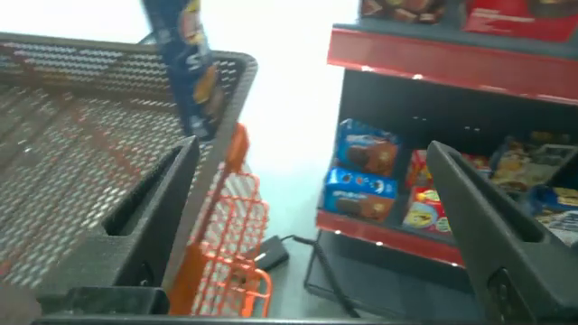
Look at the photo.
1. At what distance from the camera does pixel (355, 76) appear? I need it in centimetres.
Roughly 71 cm.
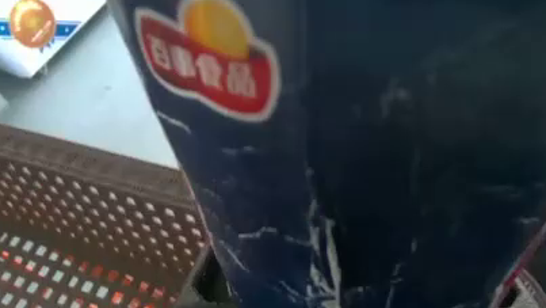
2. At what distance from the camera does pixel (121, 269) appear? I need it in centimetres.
Roughly 27 cm.
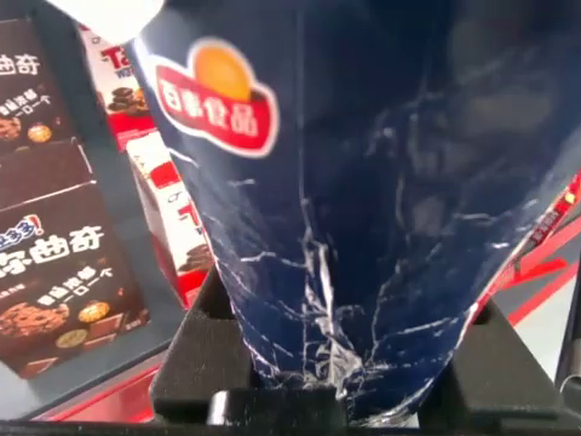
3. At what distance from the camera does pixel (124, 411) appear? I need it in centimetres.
Roughly 29 cm.
